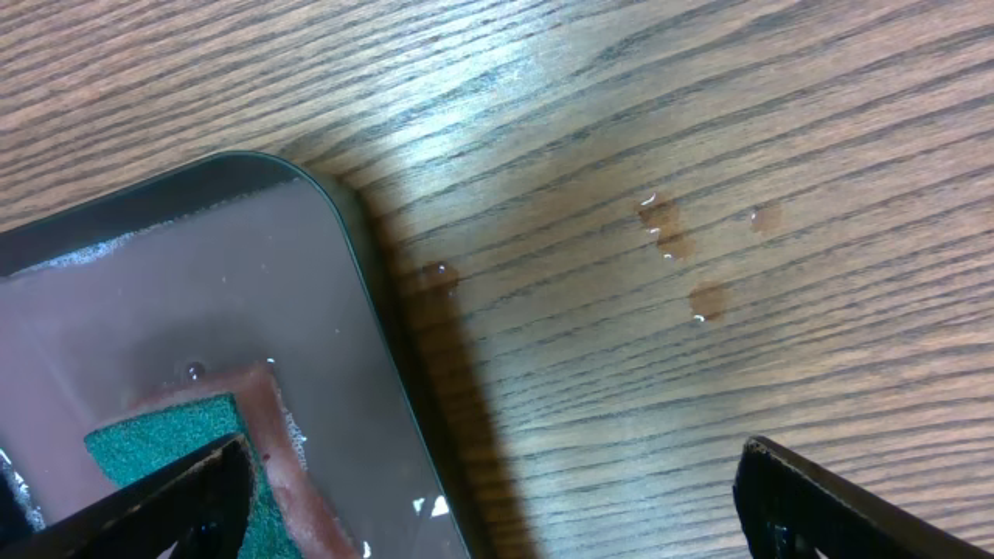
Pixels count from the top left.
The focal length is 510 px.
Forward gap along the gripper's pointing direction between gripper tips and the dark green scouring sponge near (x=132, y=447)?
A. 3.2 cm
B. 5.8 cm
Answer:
B. 5.8 cm
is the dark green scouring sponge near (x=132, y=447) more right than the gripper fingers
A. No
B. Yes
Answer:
A. No
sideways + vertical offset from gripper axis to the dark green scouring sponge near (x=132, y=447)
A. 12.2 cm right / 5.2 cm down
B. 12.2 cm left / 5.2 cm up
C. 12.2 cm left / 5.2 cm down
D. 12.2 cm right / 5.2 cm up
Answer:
C. 12.2 cm left / 5.2 cm down
